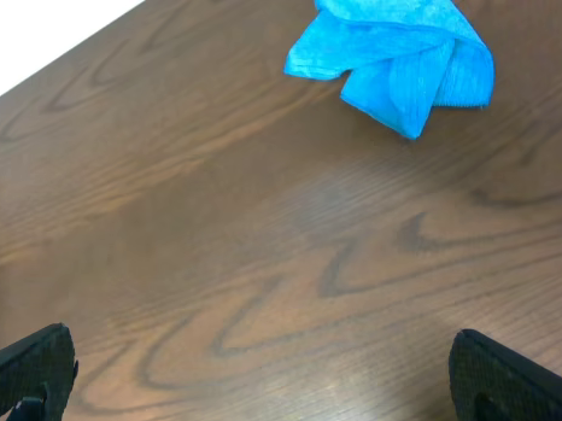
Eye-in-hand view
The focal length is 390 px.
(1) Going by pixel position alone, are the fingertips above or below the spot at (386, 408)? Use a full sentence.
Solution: In the frame, the fingertips are above the spot at (386, 408).
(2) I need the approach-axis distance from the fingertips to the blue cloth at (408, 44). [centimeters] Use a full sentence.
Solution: Projected onto the approach axis, the distance from the fingertips to the blue cloth at (408, 44) comes to 38.9 centimeters.
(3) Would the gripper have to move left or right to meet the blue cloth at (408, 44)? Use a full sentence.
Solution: The blue cloth at (408, 44) is positioned to the gripper's right.
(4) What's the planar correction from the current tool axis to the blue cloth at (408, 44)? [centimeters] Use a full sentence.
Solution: Aligning the claw with the blue cloth at (408, 44) in the gripper's frame takes 15.9 centimeters right and 6.5 centimeters up.
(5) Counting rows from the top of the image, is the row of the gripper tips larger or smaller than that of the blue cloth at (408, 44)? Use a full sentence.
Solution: The row number is larger for the gripper tips.
